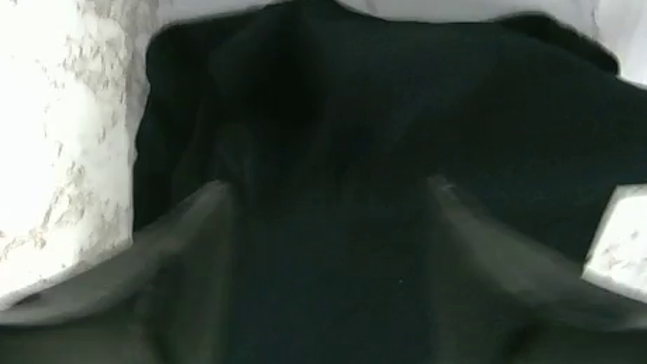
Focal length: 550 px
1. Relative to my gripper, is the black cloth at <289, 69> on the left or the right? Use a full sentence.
In this image, the black cloth at <289, 69> sits on the gripper's left.
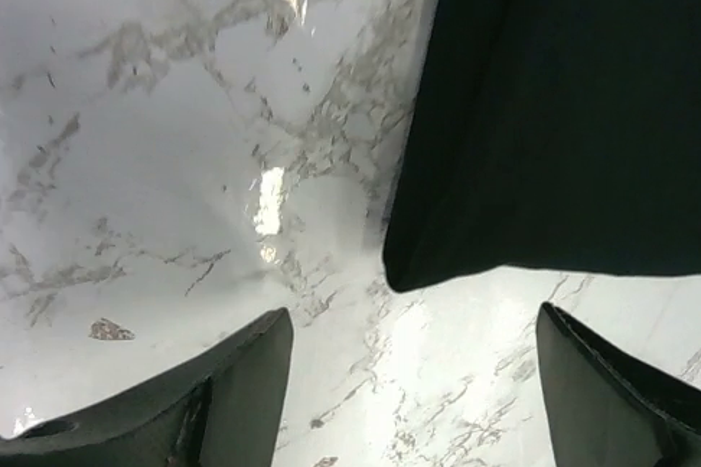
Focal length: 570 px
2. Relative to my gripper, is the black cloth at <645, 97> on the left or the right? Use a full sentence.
In this image, the black cloth at <645, 97> sits on the gripper's right.
